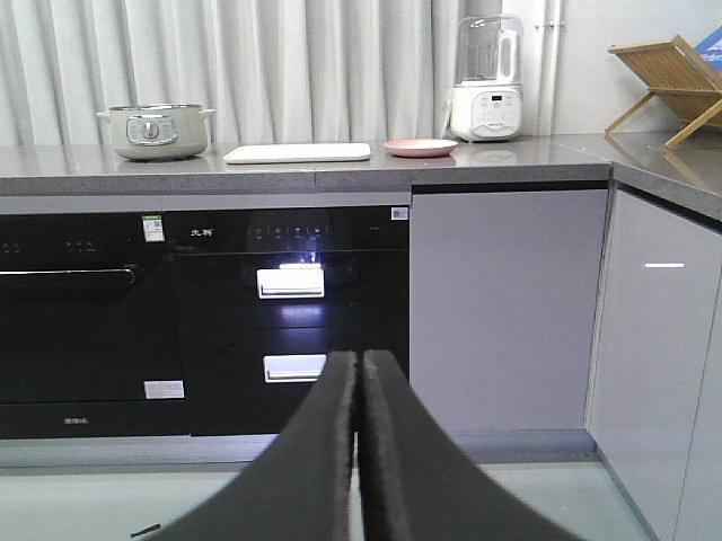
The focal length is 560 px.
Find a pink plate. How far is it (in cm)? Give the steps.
Pixel: (402, 147)
Opposite edges: (386, 148), (452, 148)
Apparent span = 452 - 386 = 66 px
True span ≈ 17.1 cm
Distance = focal length × true span / apparent span = 560 × 17.1 / 66 = 145.1 cm
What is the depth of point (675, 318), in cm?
105.6
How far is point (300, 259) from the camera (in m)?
1.36
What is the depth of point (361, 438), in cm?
10.1
